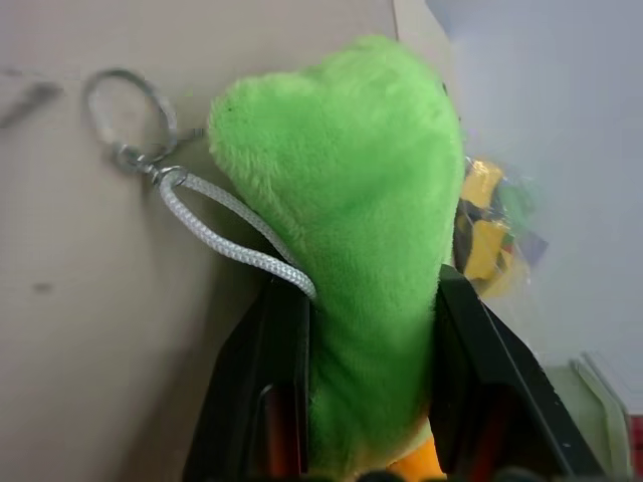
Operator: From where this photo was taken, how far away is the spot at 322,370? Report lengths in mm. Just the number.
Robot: 76
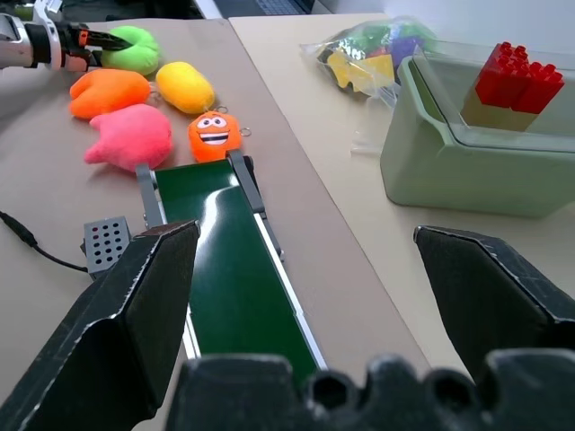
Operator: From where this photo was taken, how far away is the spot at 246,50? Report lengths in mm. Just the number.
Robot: 643
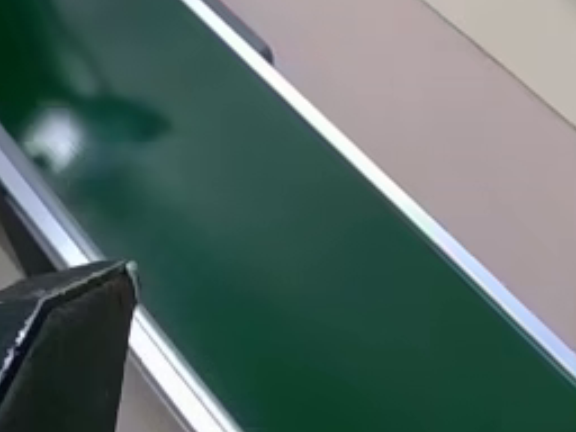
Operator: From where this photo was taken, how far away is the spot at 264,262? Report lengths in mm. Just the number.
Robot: 261
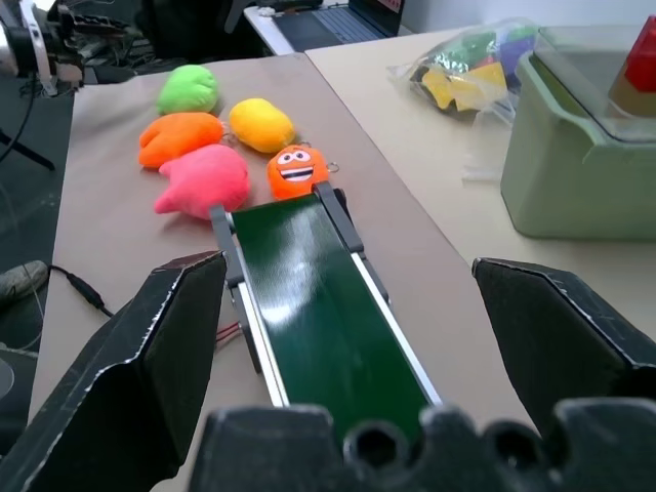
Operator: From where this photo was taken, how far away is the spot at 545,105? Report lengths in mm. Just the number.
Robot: 328
